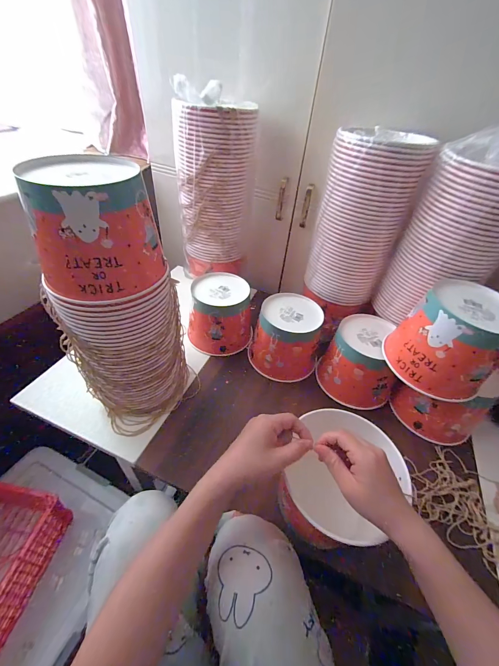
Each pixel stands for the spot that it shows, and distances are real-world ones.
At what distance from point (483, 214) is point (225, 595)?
0.598 metres

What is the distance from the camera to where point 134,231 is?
0.345 meters

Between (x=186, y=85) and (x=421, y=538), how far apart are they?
78.8cm

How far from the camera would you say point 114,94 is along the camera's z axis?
0.901m

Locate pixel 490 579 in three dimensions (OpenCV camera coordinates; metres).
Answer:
(0.353, 0.361, 0.409)

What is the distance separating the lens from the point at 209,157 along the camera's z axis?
558mm

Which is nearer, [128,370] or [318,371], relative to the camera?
[128,370]

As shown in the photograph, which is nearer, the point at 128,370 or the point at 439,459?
the point at 128,370

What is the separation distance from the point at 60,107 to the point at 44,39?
0.249m

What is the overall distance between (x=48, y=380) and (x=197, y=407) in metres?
0.320

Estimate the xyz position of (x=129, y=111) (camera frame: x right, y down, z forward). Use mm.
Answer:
(-406, -749, 946)

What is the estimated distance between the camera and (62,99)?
4.486 ft

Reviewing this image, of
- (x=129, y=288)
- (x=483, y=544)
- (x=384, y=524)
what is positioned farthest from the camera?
(x=483, y=544)

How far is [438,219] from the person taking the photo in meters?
0.452

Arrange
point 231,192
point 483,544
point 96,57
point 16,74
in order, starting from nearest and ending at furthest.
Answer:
1. point 483,544
2. point 231,192
3. point 96,57
4. point 16,74

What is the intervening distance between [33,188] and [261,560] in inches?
18.56

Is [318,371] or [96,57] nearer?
[318,371]

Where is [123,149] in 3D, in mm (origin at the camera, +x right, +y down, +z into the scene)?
(-453, -659, 1006)

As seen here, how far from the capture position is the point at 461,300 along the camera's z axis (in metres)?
0.433

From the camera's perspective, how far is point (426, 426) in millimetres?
547

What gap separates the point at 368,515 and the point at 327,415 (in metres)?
0.204

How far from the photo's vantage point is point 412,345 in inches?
17.84

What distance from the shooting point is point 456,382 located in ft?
1.422
